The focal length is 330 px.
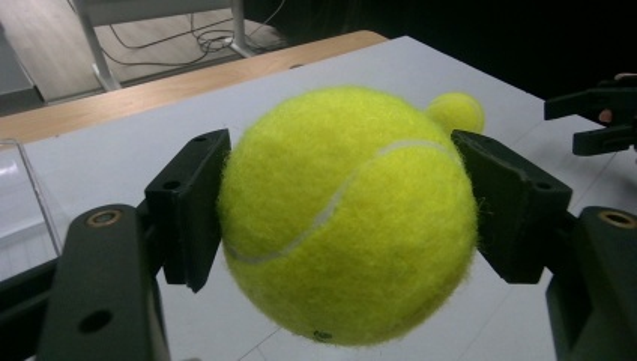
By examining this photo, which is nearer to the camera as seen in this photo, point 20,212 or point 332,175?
point 332,175

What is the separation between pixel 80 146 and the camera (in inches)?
12.86

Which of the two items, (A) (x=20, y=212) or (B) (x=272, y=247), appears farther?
(A) (x=20, y=212)

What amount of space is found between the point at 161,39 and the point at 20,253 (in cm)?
222.6

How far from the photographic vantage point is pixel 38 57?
5.815 ft

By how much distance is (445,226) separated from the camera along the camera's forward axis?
7.4 centimetres

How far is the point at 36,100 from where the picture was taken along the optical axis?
57.30 inches

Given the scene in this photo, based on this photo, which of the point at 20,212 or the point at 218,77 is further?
the point at 218,77

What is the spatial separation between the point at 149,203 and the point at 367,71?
0.492 metres

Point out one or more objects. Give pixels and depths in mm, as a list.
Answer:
- tennis ball [349,215]: 69 mm

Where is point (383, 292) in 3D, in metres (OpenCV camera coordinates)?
(0.014, 0.025, 0.071)

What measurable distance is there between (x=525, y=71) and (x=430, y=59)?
60.3cm

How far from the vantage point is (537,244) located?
79mm

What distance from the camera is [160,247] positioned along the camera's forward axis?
78 millimetres

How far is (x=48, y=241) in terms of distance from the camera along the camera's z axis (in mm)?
242

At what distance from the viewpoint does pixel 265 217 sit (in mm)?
77

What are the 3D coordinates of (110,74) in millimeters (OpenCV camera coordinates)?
(-1045, -533, 1626)

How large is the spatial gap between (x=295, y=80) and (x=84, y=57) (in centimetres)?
194.7
